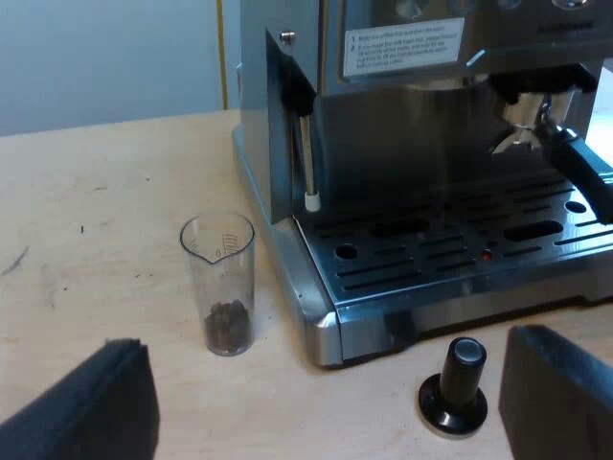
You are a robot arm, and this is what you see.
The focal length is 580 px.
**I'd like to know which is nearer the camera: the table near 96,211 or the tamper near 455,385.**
Going with the tamper.

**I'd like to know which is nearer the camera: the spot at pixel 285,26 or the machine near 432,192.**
Going with the spot at pixel 285,26.

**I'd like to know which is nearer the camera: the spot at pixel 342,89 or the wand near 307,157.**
Going with the spot at pixel 342,89.

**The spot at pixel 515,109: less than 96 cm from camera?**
Yes.

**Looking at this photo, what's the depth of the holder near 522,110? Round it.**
Somewhere near 44 cm.

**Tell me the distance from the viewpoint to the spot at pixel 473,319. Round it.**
It's about 50 cm away.

